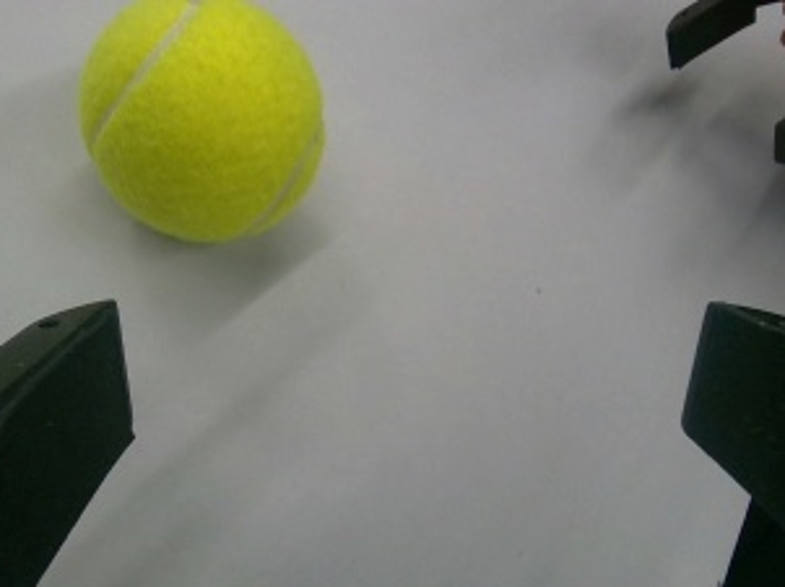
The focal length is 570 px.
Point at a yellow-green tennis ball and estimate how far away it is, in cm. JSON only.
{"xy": [201, 97], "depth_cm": 12.9}
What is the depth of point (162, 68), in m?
0.128
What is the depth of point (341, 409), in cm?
17.7
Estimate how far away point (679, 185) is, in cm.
27.9
